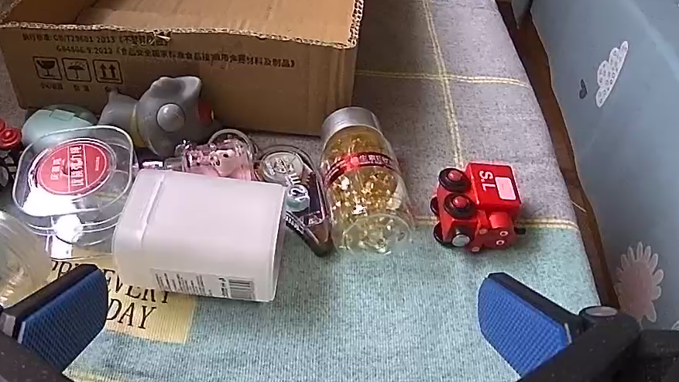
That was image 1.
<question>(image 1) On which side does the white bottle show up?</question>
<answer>Left.</answer>
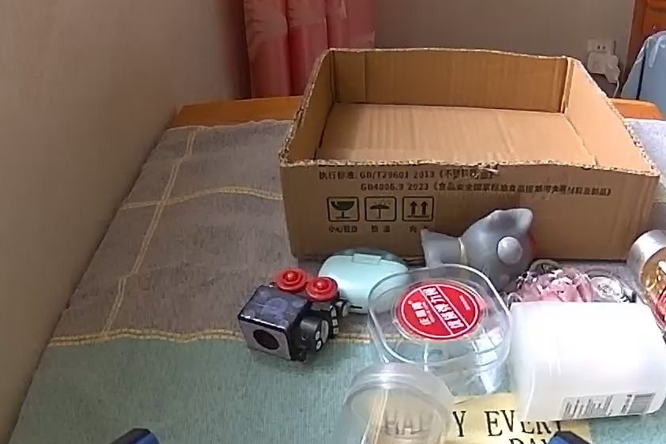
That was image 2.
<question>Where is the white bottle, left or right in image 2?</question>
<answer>Right.</answer>
